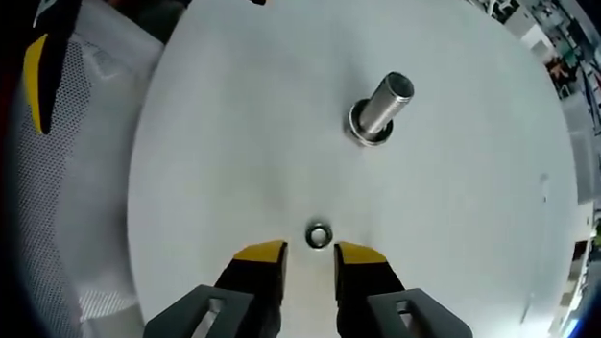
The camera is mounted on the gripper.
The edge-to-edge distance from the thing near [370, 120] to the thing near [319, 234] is 61 millimetres.
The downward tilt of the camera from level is 79°.
